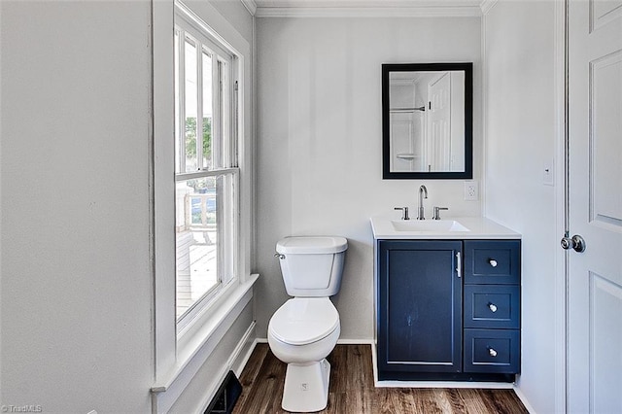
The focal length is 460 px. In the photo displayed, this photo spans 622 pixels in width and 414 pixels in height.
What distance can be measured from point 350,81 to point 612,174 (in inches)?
73.0

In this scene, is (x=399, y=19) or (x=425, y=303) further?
(x=399, y=19)

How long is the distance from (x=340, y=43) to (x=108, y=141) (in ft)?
7.00

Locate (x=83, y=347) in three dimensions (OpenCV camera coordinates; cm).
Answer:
(-57, 35, 114)

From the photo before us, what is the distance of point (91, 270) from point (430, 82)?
248 centimetres

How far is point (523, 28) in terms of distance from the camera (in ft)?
7.47

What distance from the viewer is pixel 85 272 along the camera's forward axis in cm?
115

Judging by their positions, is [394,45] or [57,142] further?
[394,45]

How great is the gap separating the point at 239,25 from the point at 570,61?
176 centimetres

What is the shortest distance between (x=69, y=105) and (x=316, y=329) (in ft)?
5.09

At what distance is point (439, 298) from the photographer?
8.02 ft

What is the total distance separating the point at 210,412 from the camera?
7.01ft

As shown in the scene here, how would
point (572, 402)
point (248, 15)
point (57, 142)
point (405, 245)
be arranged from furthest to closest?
point (248, 15) > point (405, 245) > point (572, 402) > point (57, 142)

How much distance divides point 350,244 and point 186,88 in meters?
1.57

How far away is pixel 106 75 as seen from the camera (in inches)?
49.6

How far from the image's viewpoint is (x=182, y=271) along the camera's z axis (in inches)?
79.0

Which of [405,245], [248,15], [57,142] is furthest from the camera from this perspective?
[248,15]

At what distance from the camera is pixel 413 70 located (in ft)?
9.86

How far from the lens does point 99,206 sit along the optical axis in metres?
1.23

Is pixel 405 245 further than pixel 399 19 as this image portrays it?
No

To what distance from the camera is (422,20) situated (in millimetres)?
3012

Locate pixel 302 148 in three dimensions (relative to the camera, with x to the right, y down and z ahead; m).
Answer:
(-0.06, -0.40, 3.09)

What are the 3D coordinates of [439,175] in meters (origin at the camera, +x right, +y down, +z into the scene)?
(0.86, -0.21, 3.04)
